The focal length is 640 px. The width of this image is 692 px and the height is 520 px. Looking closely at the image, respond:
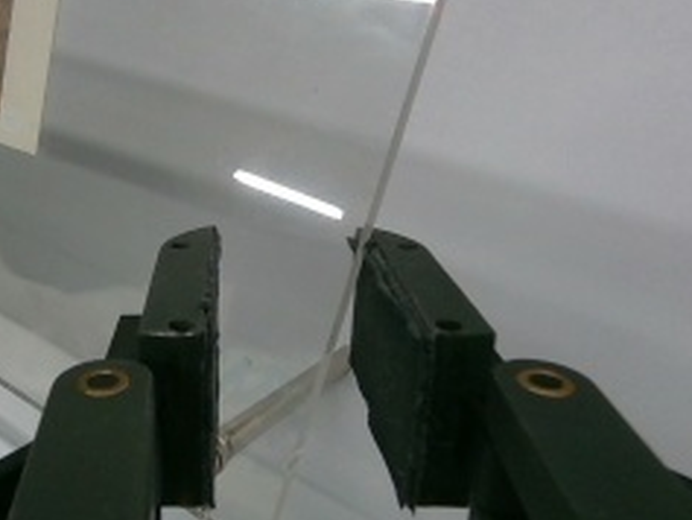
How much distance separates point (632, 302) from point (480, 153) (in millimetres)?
66

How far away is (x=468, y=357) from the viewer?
7.8cm

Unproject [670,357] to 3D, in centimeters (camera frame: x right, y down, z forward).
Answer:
(7.9, 2.4, 17.4)

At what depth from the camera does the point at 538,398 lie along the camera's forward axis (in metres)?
0.072

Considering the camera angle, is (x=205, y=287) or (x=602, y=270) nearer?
(x=205, y=287)

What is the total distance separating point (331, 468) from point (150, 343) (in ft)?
0.300

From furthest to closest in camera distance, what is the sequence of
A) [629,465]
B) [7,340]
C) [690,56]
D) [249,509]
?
[690,56] > [7,340] > [249,509] > [629,465]

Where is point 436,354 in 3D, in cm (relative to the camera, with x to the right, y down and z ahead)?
(1.0, 1.1, 7.7)

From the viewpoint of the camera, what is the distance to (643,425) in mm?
164

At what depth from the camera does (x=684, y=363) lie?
17.3 cm

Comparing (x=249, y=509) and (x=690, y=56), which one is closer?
(x=249, y=509)

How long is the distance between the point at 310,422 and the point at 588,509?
0.365ft

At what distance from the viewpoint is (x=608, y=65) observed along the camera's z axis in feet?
0.798

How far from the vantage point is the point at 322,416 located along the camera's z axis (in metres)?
0.164

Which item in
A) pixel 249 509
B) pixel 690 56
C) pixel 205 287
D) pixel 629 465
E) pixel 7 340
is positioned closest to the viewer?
pixel 629 465

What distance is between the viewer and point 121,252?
0.198 m

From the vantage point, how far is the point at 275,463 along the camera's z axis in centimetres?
15.3

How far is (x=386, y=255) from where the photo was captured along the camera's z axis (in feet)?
0.317

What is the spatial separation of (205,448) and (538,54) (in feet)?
0.709

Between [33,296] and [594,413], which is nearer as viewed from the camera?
[594,413]

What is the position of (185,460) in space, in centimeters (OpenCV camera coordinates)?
(-2.0, 2.5, 7.8)

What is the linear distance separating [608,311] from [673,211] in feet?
0.139
